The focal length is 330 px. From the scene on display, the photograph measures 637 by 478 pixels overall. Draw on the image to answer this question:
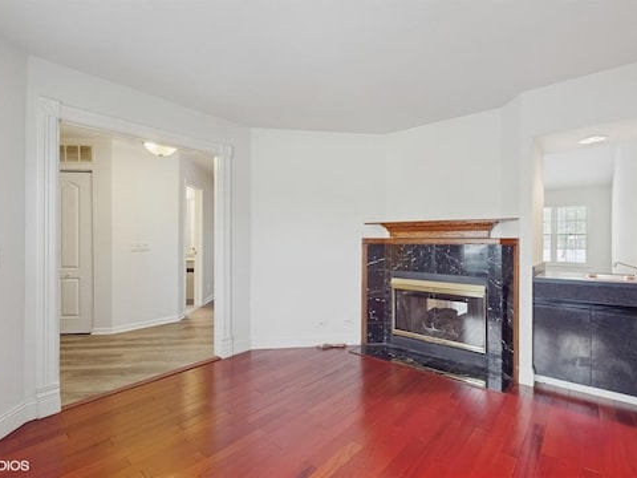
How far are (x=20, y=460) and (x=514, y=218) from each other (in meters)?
3.75

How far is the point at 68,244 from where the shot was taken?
15.0ft

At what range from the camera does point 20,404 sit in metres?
2.37

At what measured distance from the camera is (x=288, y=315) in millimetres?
3900

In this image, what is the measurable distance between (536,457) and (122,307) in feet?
15.8

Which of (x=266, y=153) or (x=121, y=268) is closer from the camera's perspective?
(x=266, y=153)

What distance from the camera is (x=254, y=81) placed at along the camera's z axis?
2711 mm

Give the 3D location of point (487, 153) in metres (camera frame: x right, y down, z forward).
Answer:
(1.68, -0.85, 3.17)

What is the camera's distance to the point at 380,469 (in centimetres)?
177

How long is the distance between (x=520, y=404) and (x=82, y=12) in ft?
12.5

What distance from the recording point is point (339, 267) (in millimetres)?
3947

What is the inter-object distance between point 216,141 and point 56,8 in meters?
1.65

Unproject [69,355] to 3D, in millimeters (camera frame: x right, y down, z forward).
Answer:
(-2589, 1220, 3738)

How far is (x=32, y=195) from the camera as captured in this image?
8.01 feet

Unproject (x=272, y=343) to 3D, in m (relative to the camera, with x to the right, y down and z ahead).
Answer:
(-0.50, 1.19, 3.86)

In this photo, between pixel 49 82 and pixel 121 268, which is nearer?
pixel 49 82

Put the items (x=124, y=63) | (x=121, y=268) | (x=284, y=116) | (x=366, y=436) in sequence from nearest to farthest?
(x=366, y=436) < (x=124, y=63) < (x=284, y=116) < (x=121, y=268)

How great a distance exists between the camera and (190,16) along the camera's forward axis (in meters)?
1.95

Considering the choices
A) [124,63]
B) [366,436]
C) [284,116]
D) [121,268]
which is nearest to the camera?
[366,436]

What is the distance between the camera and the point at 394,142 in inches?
151

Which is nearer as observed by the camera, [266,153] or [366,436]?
[366,436]

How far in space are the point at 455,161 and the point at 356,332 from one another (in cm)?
222

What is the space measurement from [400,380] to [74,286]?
13.8 feet
